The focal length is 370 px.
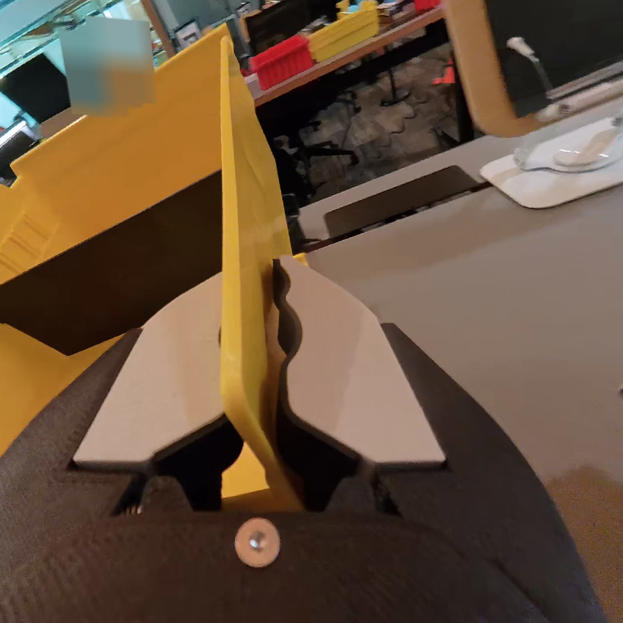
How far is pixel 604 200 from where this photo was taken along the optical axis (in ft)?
1.711

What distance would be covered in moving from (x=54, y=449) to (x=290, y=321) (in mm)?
57

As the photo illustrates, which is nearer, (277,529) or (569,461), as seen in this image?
(277,529)

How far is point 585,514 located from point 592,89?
422 millimetres

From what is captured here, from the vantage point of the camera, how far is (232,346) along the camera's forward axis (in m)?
0.081

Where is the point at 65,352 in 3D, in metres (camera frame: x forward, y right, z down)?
(0.253, -0.183, 0.029)

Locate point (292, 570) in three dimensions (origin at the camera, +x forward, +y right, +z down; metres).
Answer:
(0.050, -0.003, 0.033)

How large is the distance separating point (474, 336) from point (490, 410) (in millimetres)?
90

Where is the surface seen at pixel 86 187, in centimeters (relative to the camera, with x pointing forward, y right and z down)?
(29.4, -19.8, -11.0)

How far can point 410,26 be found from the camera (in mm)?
1476

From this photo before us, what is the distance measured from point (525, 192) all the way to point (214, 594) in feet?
2.146

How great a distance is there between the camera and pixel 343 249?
0.635 m

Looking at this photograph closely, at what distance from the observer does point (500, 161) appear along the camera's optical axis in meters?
0.658

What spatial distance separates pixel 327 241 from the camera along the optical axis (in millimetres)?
671

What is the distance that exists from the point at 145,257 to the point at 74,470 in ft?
0.561

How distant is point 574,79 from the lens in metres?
0.438

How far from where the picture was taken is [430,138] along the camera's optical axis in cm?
245.3

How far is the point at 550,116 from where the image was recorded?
1.476 feet

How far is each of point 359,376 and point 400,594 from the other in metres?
0.040
